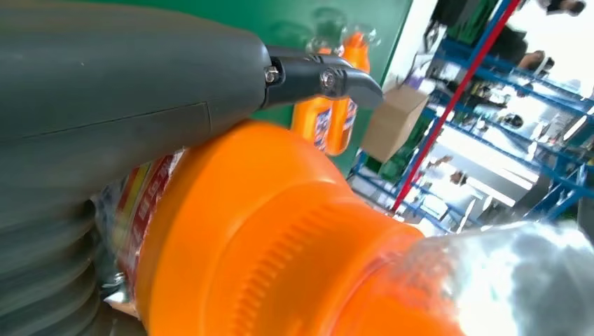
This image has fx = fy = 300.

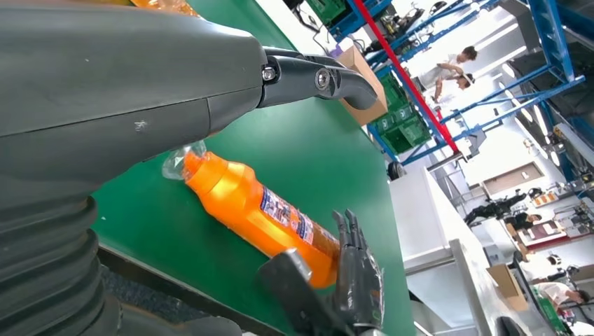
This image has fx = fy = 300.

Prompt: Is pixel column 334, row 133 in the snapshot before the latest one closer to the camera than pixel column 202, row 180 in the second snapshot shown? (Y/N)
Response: N

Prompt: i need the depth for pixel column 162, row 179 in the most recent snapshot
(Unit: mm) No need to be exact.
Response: approximately 353 millimeters

